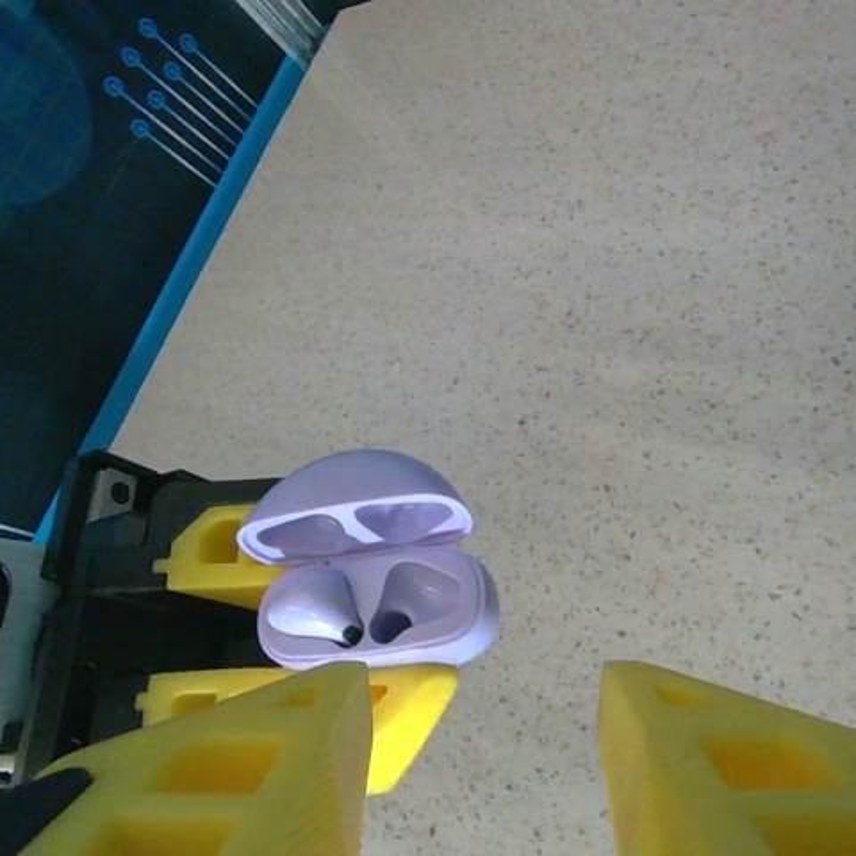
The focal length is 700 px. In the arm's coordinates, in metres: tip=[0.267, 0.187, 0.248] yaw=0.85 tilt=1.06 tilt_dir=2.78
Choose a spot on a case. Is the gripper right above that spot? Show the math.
Case: pixel (373, 580)
Going straight down, the gripper lands at: (808, 771)
Error right in the image ~ -0.039 m
Error up in the image ~ 0.027 m
Image right, in the arm's axes = (cos(yaw), sin(yaw)) = (cos(0.85), sin(0.85)) = (0.660, 0.751)
Image up, in the arm's axes = (-sin(yaw), cos(yaw)) = (-0.751, 0.660)
Move = error right * image right + error up * image up = -0.039 * (0.660, 0.751) + 0.027 * (-0.751, 0.660) = (-0.046, -0.011) m
New position = tip + move = (0.267, 0.187) + (-0.046, -0.011) = (0.221, 0.176) m
Length of the move = sqrt((-0.046)**2 + (-0.011)**2) = 0.047 m
Lined up (within 0.02 m)? 0.047 >= 0.02, so no
